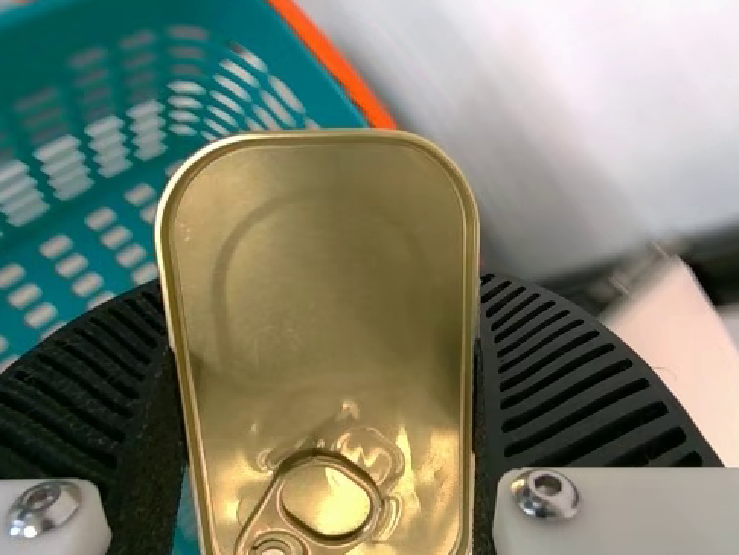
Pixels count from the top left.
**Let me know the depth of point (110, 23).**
11.8 inches.

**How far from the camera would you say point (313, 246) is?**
4.2 inches.

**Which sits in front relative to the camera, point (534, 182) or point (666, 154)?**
Point (666, 154).

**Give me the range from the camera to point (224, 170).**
4.0 inches.

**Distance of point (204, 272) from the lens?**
4.1 inches.

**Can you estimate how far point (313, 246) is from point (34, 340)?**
15.3 inches.

